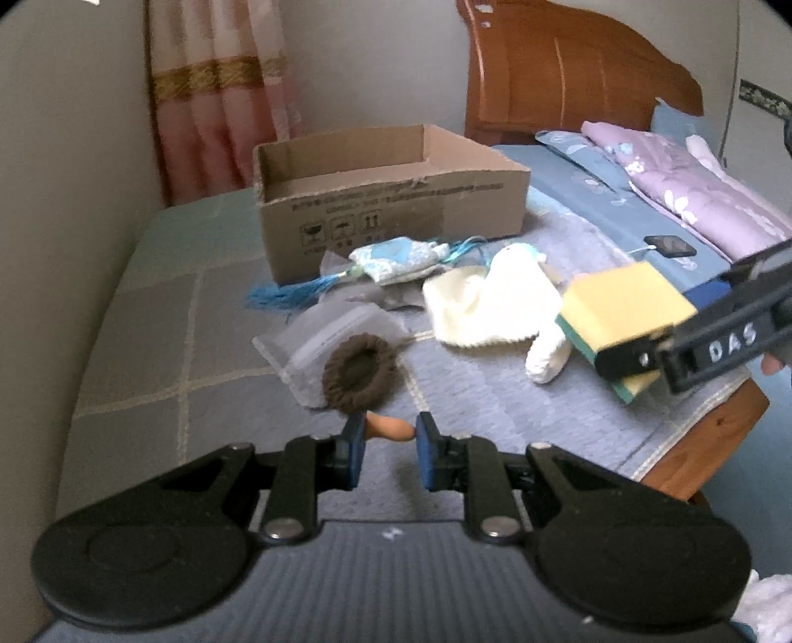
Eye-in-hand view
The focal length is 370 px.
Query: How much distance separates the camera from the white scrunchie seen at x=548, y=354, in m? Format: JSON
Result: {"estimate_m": 0.208}
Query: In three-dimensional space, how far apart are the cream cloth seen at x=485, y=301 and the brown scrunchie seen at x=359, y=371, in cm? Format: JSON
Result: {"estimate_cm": 10.3}
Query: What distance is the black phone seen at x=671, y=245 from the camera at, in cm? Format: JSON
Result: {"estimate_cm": 63.1}
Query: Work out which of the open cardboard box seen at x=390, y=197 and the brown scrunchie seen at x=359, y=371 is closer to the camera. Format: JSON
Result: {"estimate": "brown scrunchie"}
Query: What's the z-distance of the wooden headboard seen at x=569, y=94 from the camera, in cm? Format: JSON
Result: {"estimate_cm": 105.2}
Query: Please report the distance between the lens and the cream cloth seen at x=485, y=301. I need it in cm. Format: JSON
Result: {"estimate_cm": 25.4}
